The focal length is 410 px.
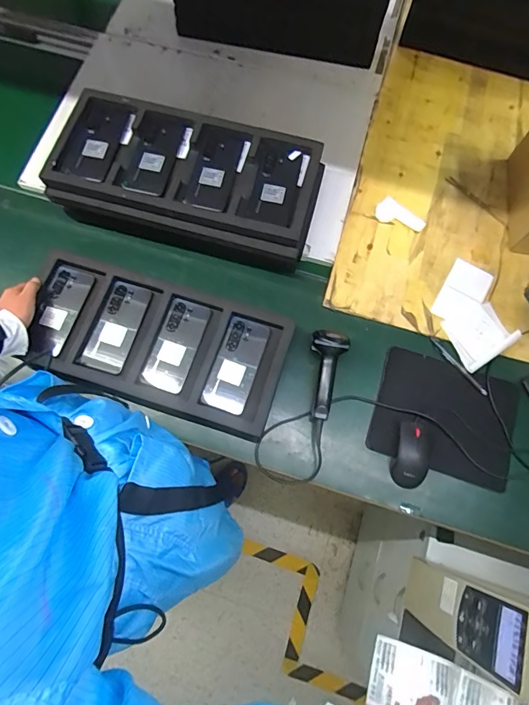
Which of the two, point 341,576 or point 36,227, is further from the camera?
point 341,576

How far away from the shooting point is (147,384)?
727 mm

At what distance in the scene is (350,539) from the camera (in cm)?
139.0

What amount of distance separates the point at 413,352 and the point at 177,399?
0.454 metres

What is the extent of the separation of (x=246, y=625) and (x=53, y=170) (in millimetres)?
1379

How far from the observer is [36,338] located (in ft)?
2.415

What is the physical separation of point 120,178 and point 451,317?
2.253 ft

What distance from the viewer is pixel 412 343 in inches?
31.58

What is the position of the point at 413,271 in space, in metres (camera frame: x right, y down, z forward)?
(0.308, -0.166, 0.847)

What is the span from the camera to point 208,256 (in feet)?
2.800

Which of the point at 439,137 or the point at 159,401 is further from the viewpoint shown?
the point at 439,137

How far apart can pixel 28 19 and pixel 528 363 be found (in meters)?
1.461

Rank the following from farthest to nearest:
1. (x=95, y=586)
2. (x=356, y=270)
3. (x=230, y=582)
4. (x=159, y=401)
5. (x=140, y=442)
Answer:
(x=230, y=582), (x=356, y=270), (x=159, y=401), (x=140, y=442), (x=95, y=586)

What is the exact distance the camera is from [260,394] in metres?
0.731

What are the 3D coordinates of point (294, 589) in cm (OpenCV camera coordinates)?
(9.6, 75.9, 134.5)

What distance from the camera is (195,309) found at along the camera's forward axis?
0.766 metres

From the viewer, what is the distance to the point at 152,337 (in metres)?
0.757

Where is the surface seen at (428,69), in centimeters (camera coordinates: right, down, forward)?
(41.2, -71.1, 102.1)

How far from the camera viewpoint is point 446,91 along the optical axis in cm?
99.2

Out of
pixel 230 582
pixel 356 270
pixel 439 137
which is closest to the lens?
pixel 356 270

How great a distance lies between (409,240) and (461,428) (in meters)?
0.396

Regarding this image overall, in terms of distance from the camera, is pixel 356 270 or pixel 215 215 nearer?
pixel 215 215

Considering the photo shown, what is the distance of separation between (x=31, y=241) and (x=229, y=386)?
21.31 inches
